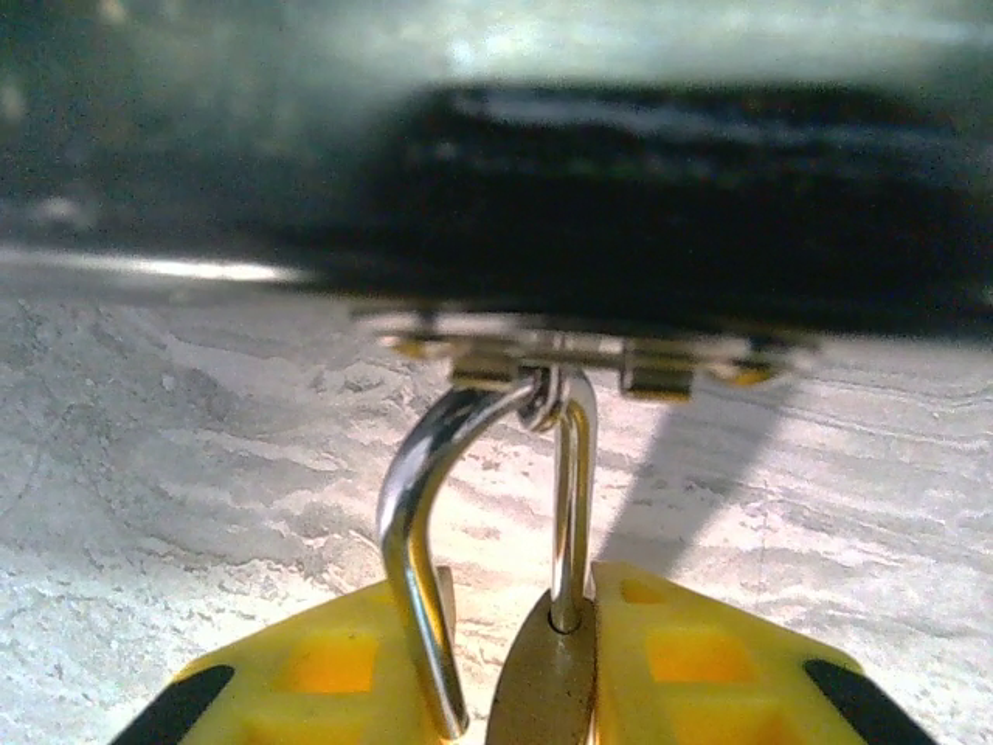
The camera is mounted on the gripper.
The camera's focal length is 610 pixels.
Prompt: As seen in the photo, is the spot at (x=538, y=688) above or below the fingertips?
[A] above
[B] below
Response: B

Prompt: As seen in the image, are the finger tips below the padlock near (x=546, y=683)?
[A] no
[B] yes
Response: A

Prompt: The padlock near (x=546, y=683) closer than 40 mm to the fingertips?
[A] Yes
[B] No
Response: A

